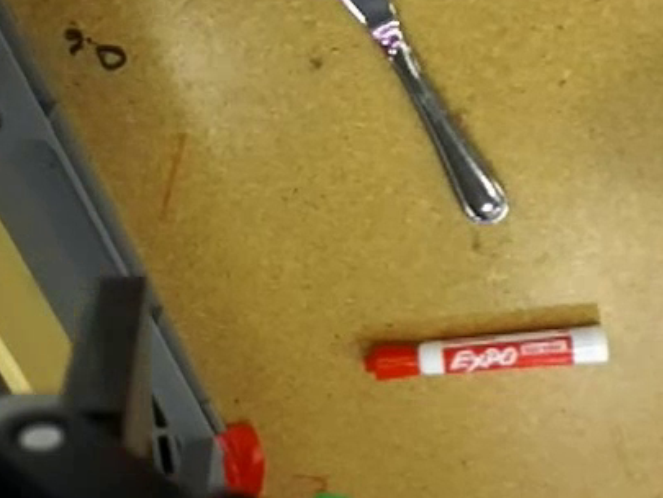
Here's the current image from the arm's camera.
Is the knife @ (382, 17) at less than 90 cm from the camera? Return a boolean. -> True
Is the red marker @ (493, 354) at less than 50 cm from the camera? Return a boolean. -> False
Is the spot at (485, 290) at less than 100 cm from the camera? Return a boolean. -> True
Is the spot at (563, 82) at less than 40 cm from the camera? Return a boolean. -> False
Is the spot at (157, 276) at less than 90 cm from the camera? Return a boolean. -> True
